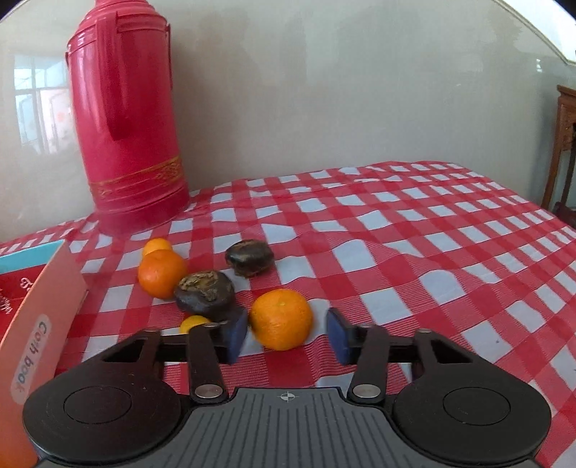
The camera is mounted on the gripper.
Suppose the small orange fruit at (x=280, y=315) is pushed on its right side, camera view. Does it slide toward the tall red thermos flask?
Yes

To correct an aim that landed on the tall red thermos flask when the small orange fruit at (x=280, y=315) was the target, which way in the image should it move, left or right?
Right

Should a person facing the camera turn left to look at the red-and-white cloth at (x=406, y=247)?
Yes

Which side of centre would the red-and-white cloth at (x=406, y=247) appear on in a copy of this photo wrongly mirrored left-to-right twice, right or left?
Right

